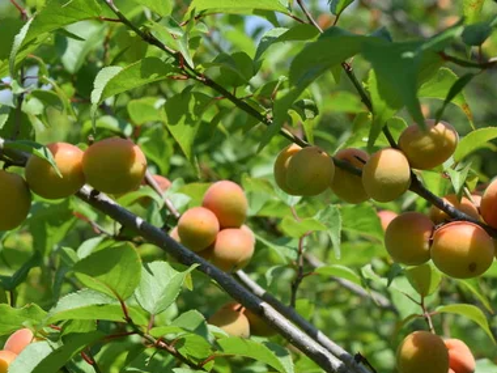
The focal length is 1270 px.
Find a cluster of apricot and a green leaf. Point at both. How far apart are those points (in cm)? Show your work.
Cluster of apricot: pixel (372, 166), depth ≈ 72.8 cm
Green leaf: pixel (41, 367), depth ≈ 68.4 cm
Difference in the image plane ≈ 21.2 cm
Depth difference = 72.8 − 68.4 = 4.4 cm
Straight-line distance = √(difference in the image plane² + depth difference²) = √(21.2² + 4.4²) = 21.7 cm
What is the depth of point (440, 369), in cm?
81.4
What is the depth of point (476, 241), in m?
0.726
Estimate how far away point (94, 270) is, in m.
0.692
